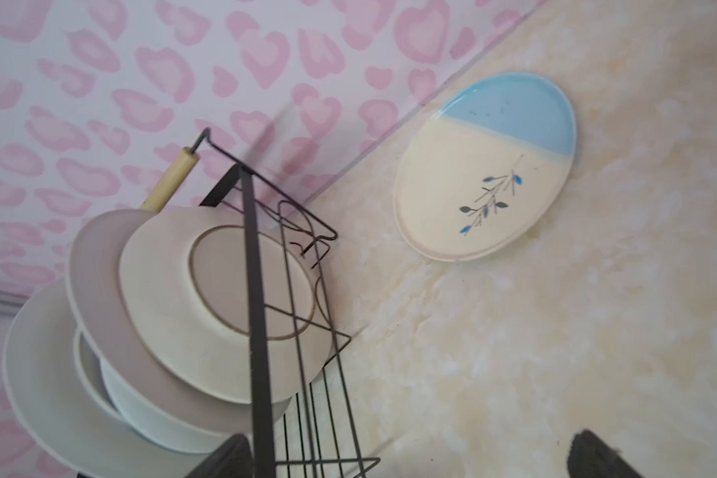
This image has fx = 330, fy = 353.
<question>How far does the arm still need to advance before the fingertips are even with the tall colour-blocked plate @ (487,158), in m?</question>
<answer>0.299</answer>
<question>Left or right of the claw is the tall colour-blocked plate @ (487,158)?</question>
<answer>right</answer>
